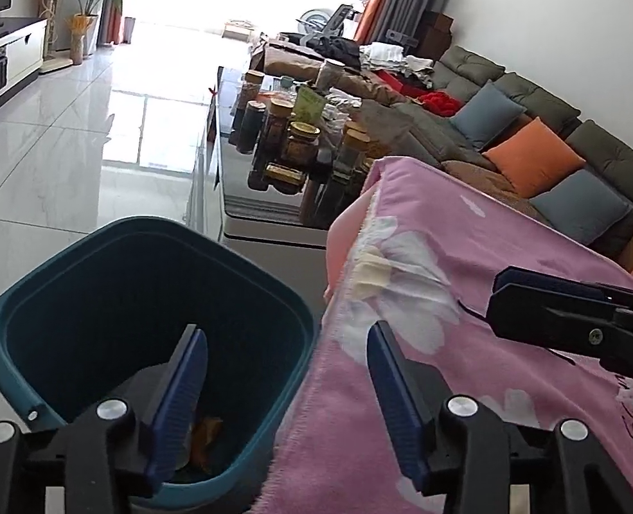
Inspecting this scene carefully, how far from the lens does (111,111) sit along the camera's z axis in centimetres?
189.8

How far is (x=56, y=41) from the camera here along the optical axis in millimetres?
2189

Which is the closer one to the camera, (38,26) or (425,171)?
(425,171)

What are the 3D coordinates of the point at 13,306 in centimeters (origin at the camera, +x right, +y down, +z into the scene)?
(-20.5, 3.8, 21.1)

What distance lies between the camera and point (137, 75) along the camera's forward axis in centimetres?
243.8

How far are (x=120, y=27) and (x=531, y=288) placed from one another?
3.778 m

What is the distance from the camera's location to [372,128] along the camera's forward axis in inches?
44.61

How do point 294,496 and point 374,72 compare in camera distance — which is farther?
point 374,72

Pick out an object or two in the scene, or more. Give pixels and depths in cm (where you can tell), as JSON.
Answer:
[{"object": "dark coffee table", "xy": [257, 209], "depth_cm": 93.8}, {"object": "orange peel", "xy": [209, 434]}, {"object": "long sofa", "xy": [619, 161], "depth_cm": 148.5}, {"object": "teal bin", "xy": [77, 260], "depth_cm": 25.7}, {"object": "pink flowered blanket", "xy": [450, 331], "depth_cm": 24.1}]

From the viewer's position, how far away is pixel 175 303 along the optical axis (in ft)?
1.019

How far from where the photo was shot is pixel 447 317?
0.250m

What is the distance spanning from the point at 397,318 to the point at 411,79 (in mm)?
2845

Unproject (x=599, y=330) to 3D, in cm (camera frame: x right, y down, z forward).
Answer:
(10.3, 2.8, 11.5)

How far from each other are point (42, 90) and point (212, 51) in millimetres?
2054

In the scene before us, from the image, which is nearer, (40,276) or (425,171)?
(40,276)

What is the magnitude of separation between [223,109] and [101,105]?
1135 millimetres

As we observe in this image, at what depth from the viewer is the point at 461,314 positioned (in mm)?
258

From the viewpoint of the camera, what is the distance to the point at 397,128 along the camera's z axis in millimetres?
1147
